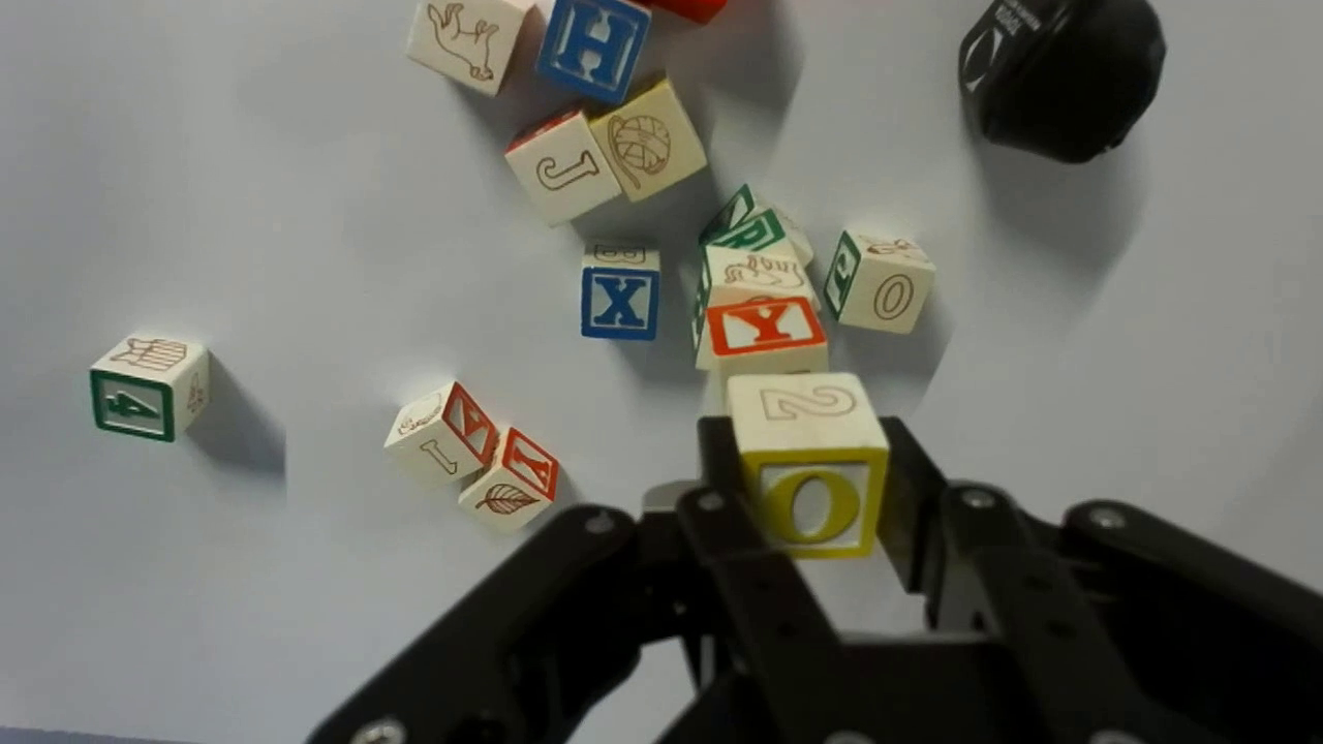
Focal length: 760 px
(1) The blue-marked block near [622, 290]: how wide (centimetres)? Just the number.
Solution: 2.9
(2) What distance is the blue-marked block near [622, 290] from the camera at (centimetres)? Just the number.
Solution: 28.1
